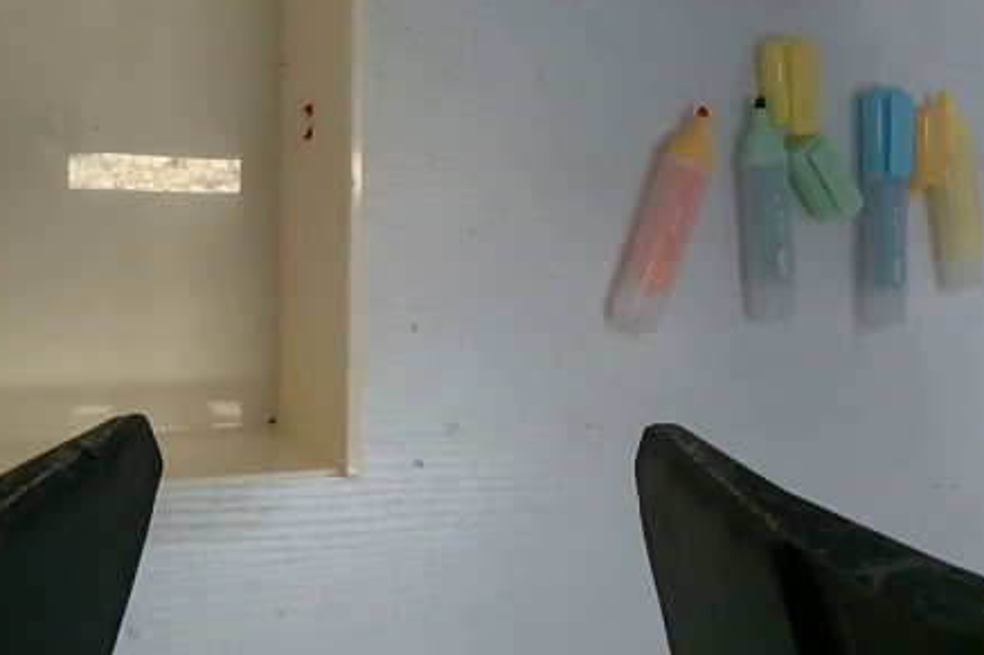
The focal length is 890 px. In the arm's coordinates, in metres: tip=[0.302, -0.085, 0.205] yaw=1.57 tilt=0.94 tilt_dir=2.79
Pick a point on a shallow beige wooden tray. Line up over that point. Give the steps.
Shallow beige wooden tray: at (43, 158)
Going straight down, the gripper lands at: (193, 374)
Gap right in the image ≈ -0.050 m
Gap up in the image ≈ 0.074 m
Image right, in the arm's axes = (cos(yaw), sin(yaw)) = (cos(1.57), sin(1.57)) = (0.001, 1.000)
Image up, in the arm's axes = (-sin(yaw), cos(yaw)) = (-1.000, 0.001)
Move = gap right * image right + gap up * image up = -0.050 * (0.001, 1.000) + 0.074 * (-1.000, 0.001) = (-0.074, -0.050) m
New position = tip + move = (0.302, -0.085) + (-0.074, -0.050) = (0.228, -0.135) m
Length of the move = sqrt((-0.074)^2 + (-0.050)^2) = 0.089 m
Lined up to begin with (within 0.02 m)? 0.089 >= 0.02, so no
